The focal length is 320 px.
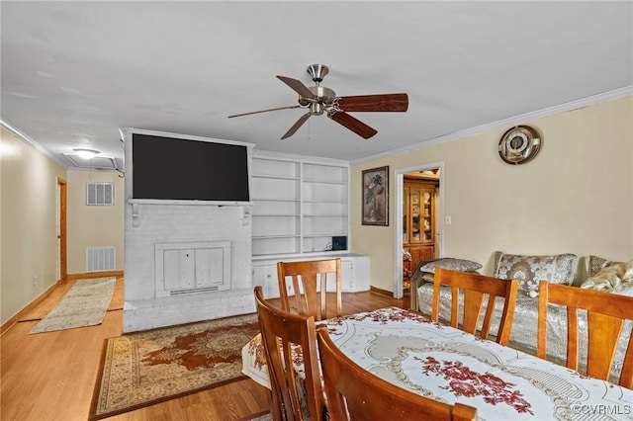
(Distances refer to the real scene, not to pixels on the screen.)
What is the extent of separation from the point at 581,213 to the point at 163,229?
182 inches

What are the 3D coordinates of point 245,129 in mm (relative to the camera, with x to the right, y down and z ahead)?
(-876, -998, 4020)

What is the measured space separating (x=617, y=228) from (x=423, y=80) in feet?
7.01

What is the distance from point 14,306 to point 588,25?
239 inches

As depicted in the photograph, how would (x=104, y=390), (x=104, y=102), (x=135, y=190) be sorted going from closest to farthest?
(x=104, y=390) → (x=104, y=102) → (x=135, y=190)

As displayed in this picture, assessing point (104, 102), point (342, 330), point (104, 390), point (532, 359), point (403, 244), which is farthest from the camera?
point (403, 244)

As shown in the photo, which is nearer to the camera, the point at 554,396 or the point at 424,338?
the point at 554,396

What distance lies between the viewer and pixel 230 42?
78.4 inches

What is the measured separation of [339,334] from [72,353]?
304 centimetres

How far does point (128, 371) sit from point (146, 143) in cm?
257

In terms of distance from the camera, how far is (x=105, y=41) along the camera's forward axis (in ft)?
6.46

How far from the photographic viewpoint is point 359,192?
6.05 m

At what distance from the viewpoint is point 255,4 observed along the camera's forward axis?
5.34 ft

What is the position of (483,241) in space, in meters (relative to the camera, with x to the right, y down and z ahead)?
(1.99, 0.37, 3.88)

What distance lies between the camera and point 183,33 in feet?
6.23

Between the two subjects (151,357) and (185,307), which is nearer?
(151,357)

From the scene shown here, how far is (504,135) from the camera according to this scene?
365cm

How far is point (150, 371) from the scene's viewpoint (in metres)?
2.79

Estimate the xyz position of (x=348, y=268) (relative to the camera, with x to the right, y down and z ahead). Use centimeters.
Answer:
(56, 102, 570)

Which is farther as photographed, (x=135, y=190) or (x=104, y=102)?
(x=135, y=190)

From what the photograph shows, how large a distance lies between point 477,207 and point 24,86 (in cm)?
463

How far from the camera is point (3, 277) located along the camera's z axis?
141 inches

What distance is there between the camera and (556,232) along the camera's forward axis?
3229mm
